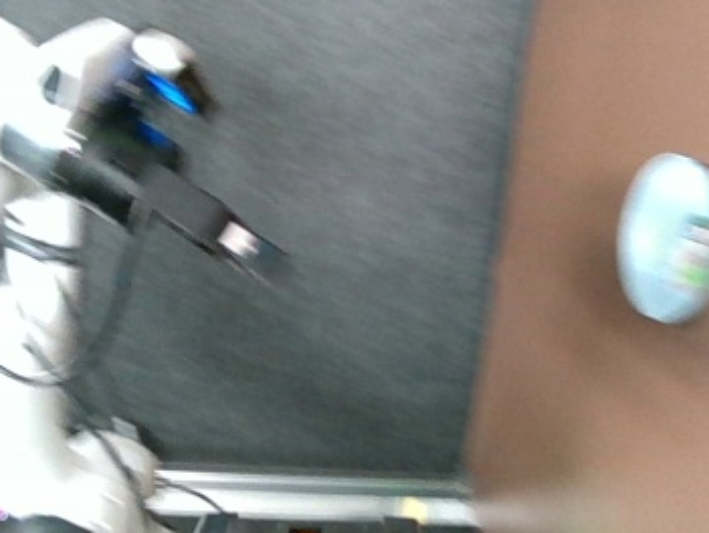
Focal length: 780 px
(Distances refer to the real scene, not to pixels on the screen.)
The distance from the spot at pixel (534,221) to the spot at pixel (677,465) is 58 cm.
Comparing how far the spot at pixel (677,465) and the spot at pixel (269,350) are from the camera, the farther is the spot at pixel (269,350).
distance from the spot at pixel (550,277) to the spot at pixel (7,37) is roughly 90 cm
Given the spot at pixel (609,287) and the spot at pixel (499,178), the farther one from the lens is the spot at pixel (499,178).
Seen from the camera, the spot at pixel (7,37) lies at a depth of 55 cm.
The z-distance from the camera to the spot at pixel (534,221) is 133 cm.
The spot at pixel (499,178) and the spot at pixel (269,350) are 57 cm apart.
